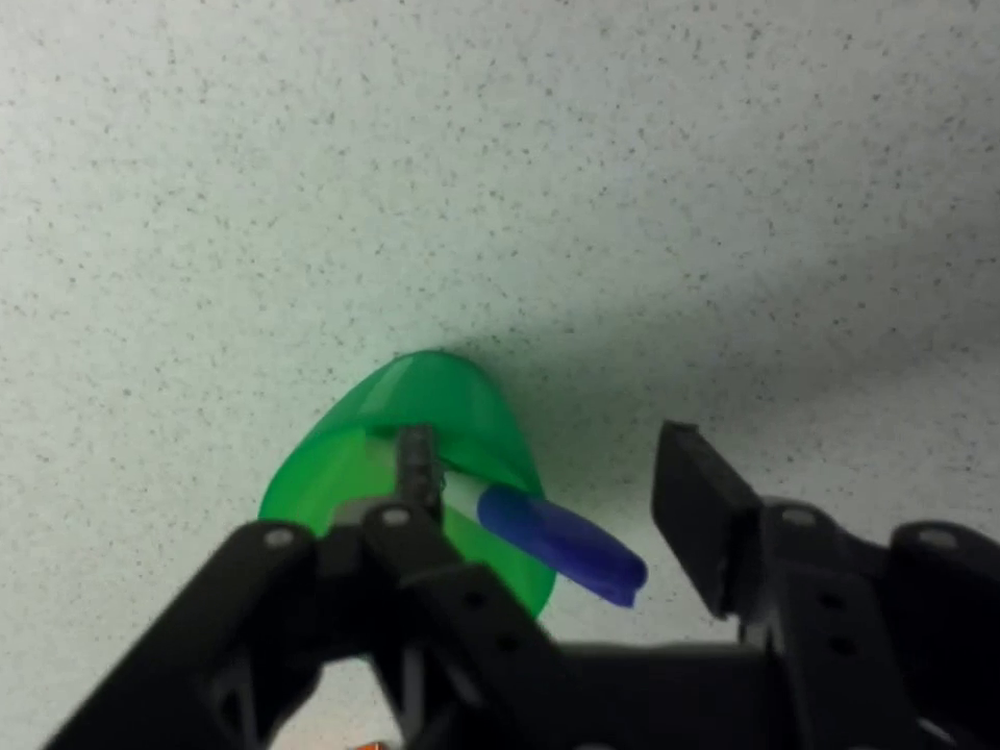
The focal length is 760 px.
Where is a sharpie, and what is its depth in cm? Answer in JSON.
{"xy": [565, 541], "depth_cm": 16.6}
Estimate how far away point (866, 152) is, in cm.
22.3
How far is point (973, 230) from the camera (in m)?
0.228
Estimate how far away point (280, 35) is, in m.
0.229
